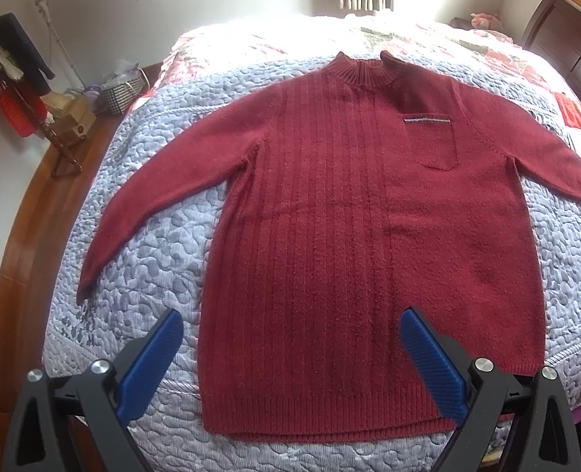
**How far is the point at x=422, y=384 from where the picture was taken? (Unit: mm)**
261

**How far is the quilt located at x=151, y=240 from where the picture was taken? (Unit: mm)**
362

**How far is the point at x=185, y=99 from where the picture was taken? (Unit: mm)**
497

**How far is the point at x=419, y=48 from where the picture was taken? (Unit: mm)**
868

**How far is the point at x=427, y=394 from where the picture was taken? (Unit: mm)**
255

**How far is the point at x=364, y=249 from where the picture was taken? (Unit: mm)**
330

